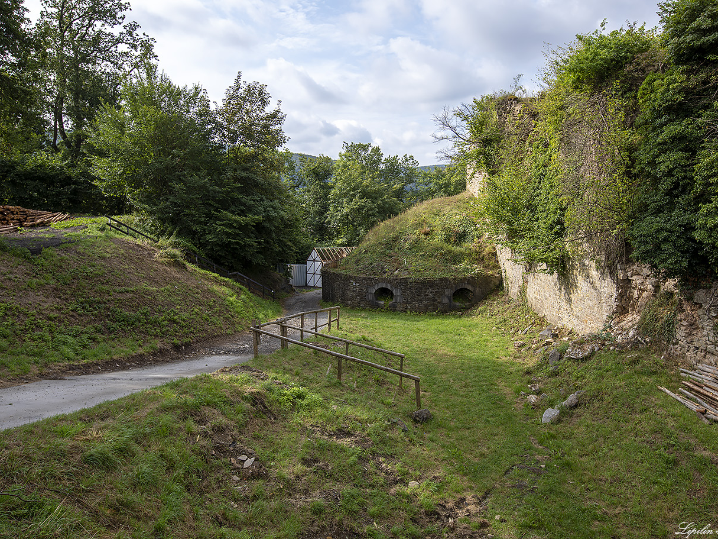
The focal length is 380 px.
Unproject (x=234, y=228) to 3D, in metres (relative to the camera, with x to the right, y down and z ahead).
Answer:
(-6.03, -2.02, 18.62)

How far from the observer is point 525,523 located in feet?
17.2

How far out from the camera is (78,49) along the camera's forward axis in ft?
77.5

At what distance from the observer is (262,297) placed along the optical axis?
19.8 m

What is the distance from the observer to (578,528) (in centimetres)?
517

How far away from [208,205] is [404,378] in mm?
13752

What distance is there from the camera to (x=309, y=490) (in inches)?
204

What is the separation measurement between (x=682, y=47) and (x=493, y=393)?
27.7ft

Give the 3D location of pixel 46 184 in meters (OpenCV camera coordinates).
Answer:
(-17.39, -4.72, 21.54)

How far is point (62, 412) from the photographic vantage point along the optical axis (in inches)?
226

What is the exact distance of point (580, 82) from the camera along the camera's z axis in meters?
10.2

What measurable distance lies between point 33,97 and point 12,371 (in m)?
9.65

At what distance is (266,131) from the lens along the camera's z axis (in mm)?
20639

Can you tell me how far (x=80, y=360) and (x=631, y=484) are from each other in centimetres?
1105

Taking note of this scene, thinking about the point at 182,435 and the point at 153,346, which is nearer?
the point at 182,435

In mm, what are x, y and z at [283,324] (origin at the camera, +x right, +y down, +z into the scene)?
(-2007, 1465, 10152)

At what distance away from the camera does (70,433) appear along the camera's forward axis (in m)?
4.59

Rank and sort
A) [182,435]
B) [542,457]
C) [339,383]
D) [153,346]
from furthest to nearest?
[153,346] > [339,383] > [542,457] > [182,435]

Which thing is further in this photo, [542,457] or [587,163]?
[587,163]

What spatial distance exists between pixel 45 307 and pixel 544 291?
1504 cm

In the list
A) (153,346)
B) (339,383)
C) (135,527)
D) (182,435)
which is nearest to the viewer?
(135,527)

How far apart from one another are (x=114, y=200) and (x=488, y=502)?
26323mm

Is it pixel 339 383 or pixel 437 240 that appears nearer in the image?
pixel 339 383
